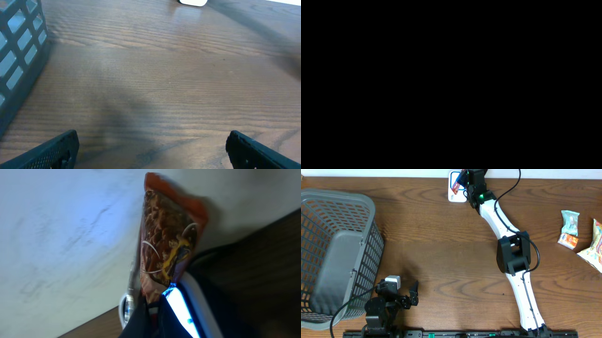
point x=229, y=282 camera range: 6.7 in.
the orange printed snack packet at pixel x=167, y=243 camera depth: 3.2 in.
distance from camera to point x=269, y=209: 5.3 in.
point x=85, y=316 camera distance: 12.2 in.
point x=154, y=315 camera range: 3.1 in.
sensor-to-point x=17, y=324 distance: 10.9 in.
